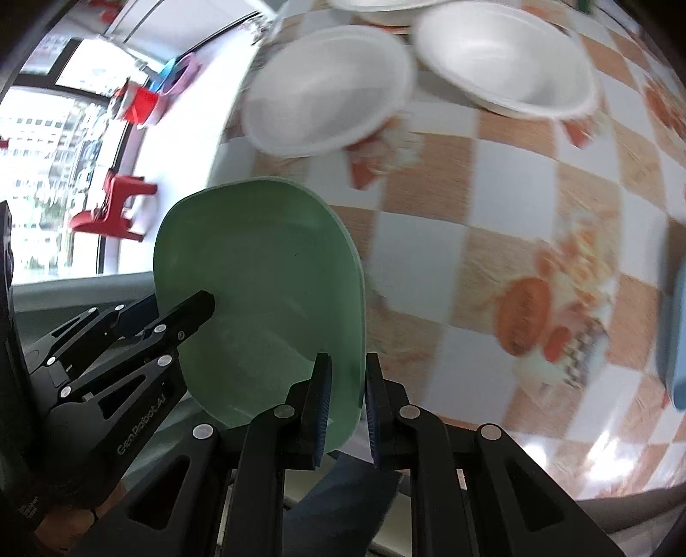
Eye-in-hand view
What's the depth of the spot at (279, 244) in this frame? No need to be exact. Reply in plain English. About 6 inches.
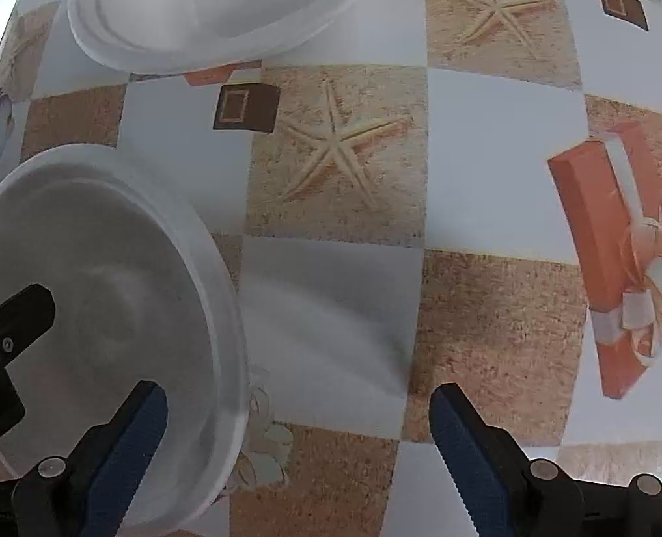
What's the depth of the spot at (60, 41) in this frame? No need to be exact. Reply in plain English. About 7 inches.
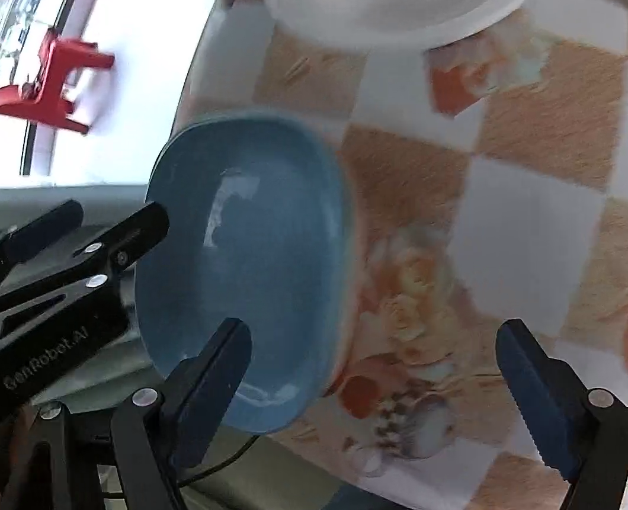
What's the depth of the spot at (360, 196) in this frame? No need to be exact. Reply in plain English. About 7 inches.
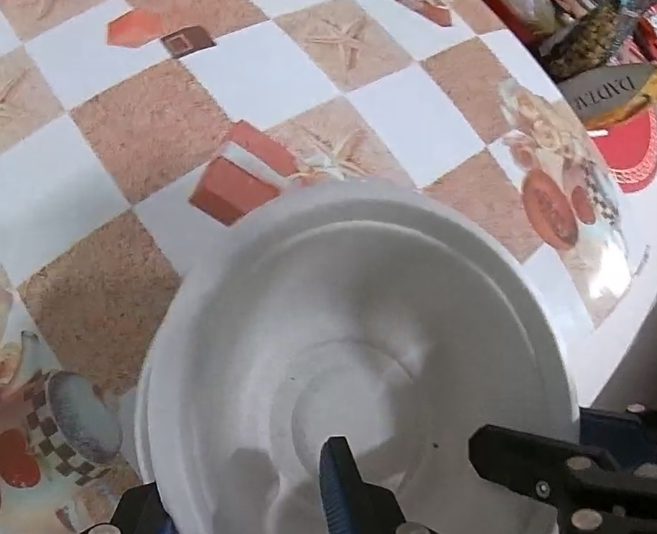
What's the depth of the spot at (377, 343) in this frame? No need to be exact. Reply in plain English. About 6 inches.
